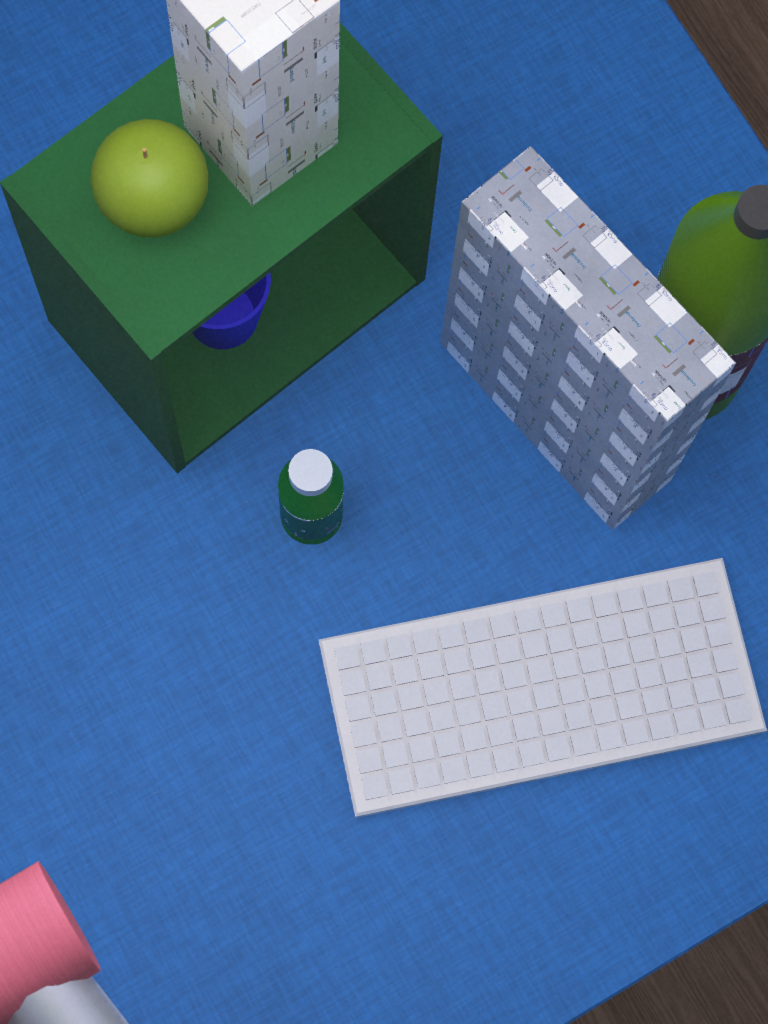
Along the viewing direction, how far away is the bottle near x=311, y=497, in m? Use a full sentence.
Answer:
From where the picture was taken, the bottle near x=311, y=497 is about 1.55 meters away.
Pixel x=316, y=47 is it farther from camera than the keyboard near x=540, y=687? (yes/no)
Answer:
no
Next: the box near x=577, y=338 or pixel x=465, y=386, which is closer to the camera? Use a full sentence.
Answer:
Of the box near x=577, y=338 and pixel x=465, y=386, the shallower in depth is the box near x=577, y=338.
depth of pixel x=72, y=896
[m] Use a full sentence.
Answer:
Pixel x=72, y=896 appears at a camera distance of 1.58 meters.
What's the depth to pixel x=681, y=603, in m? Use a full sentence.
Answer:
Pixel x=681, y=603 appears at a camera distance of 1.63 meters.
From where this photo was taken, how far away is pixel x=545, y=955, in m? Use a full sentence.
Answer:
Pixel x=545, y=955 appears at a camera distance of 1.58 meters.
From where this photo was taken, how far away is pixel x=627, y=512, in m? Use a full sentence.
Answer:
The z-distance from the camera to pixel x=627, y=512 is 1.63 meters.
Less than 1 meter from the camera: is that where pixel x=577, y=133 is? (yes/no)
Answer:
no
